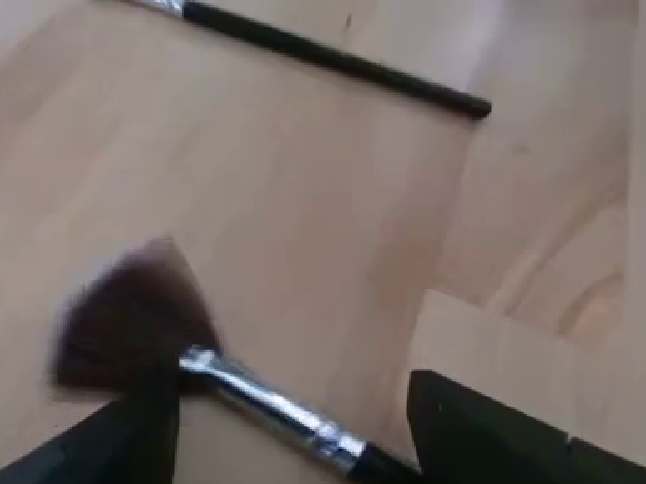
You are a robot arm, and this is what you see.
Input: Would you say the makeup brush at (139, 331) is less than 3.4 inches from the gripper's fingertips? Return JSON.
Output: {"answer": true}
